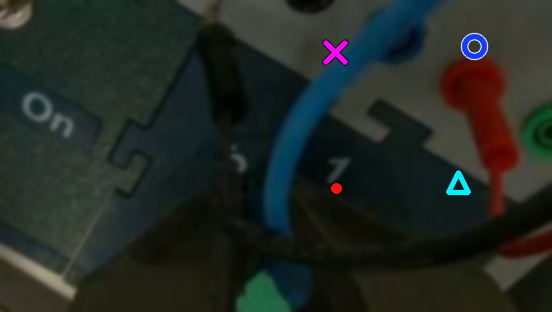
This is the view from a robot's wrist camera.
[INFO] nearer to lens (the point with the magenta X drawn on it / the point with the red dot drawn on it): The point with the magenta X drawn on it.
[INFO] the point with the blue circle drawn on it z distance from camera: 14 cm.
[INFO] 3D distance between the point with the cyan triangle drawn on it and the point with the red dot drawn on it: 3 cm.
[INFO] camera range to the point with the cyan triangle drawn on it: 16 cm.
